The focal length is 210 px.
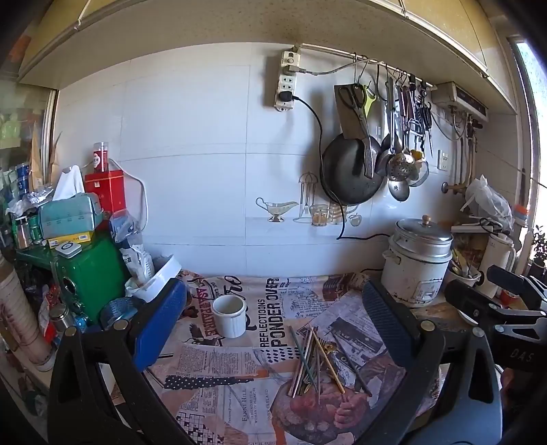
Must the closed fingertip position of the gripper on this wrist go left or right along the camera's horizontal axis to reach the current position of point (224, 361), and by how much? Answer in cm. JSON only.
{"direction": "left", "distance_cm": 12.1}

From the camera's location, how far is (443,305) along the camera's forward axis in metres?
0.538

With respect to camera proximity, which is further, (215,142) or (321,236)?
(321,236)

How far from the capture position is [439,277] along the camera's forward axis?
1.701 ft

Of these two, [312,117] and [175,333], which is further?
[312,117]

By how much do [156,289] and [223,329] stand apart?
0.697 feet

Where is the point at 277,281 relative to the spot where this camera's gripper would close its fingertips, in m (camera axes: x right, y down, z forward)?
(0.012, 0.173, 0.574)

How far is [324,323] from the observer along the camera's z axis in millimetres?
564

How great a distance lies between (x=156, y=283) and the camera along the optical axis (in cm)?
48.6

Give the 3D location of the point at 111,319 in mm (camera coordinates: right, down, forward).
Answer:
(-440, 267, 395)

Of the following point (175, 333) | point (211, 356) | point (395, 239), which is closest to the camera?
point (211, 356)

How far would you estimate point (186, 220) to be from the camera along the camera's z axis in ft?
2.122

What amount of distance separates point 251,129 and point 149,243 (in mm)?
517

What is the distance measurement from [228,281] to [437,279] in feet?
2.340

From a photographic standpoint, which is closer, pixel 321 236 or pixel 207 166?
pixel 207 166

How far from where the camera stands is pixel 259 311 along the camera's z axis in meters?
0.618

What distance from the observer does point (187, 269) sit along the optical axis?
69.4 cm

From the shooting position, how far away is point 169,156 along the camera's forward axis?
582 millimetres

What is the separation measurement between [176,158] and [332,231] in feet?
1.871

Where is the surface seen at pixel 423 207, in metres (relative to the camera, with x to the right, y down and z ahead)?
(0.642, -0.058, 0.738)

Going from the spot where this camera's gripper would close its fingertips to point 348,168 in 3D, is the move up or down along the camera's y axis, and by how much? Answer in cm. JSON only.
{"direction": "up", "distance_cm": 18.7}

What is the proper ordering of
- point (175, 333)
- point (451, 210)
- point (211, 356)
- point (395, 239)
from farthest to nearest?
point (451, 210) > point (395, 239) > point (175, 333) > point (211, 356)

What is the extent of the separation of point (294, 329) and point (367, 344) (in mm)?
216

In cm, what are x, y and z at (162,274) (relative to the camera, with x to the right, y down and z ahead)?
(-30.5, 14.5, 50.4)

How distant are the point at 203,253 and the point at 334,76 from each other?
2.447 ft

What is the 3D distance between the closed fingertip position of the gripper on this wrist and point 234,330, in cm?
45.1

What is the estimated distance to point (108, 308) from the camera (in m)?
0.411
